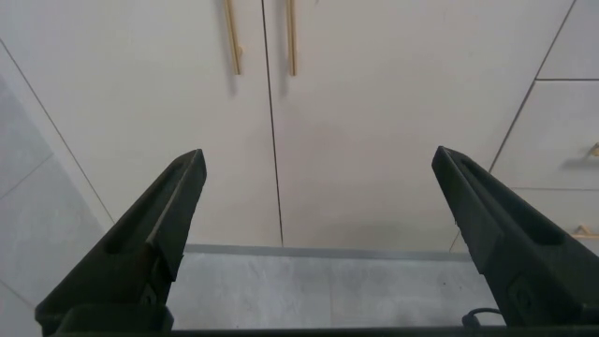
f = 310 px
(1) Under 2 metres from the camera, the point at (336, 253)?
Solution: yes
(2) dist the double cabinet doors at pixel (271, 111) to the point at (336, 253) (m)? Round it.
Solution: roughly 0.48 metres
(3) What distance separates the double cabinet doors at pixel (271, 111) from the camera (m)? Round it.
Solution: roughly 0.53 metres
(4) Which is the far one, the point at (398, 218) or the point at (100, 97)?
Solution: the point at (398, 218)
(5) I want to know how far the point at (448, 82) is from the camera. [m] Round it.
Solution: roughly 0.47 metres
(6) The point at (51, 282) or the point at (380, 26): which one is nearer the camera?
Solution: the point at (380, 26)
